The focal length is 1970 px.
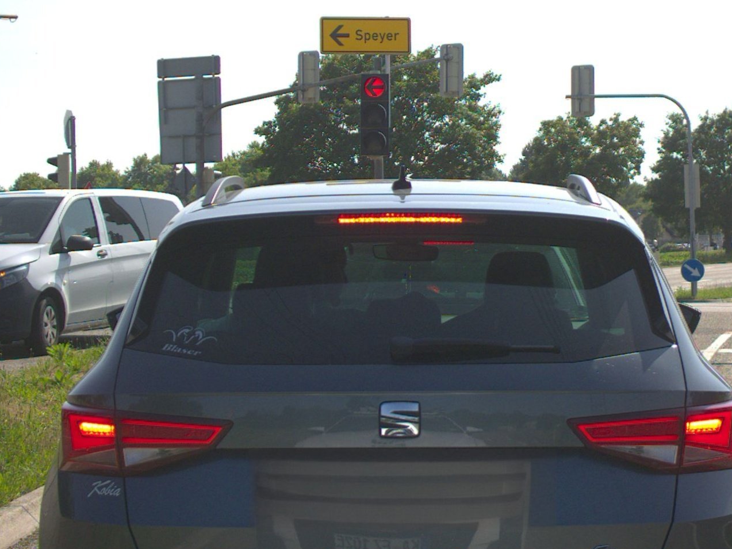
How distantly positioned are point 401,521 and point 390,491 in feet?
0.34

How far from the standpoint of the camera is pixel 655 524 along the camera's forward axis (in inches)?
171

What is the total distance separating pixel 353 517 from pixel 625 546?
603 mm

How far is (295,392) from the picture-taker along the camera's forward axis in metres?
4.40

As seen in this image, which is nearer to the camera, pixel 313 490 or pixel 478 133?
pixel 313 490

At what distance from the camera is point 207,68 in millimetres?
53070

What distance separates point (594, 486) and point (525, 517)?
180 mm

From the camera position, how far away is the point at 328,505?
438 cm

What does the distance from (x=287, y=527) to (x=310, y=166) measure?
212 ft

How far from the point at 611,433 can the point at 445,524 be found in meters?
0.41

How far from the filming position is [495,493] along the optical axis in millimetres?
4450

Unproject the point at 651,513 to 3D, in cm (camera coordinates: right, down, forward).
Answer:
(64, 53, 439)

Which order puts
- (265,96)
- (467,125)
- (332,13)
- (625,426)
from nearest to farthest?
(625,426) < (332,13) < (265,96) < (467,125)

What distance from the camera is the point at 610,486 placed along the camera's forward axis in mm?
4356

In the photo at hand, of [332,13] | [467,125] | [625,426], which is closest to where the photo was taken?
[625,426]

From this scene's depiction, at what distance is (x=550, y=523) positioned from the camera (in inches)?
172

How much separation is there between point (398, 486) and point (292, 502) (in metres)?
0.27

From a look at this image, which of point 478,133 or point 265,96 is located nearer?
point 265,96

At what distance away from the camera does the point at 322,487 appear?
4379mm

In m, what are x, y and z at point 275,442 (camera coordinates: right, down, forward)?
(-0.20, 0.37, 4.35)

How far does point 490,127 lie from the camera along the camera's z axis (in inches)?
2680

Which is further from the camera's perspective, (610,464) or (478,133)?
(478,133)

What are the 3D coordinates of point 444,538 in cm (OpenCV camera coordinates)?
(17, 57, 427)
